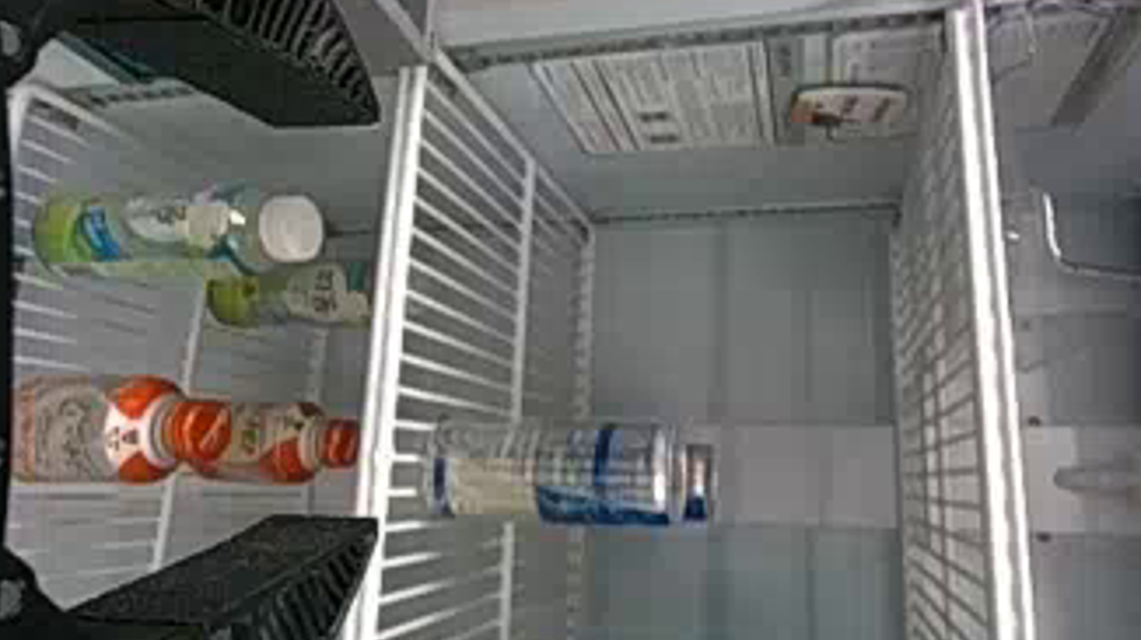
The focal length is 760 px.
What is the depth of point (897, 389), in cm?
63.5
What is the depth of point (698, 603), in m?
0.65
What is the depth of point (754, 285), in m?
0.70
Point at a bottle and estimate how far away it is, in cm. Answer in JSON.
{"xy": [225, 232], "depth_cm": 45.2}
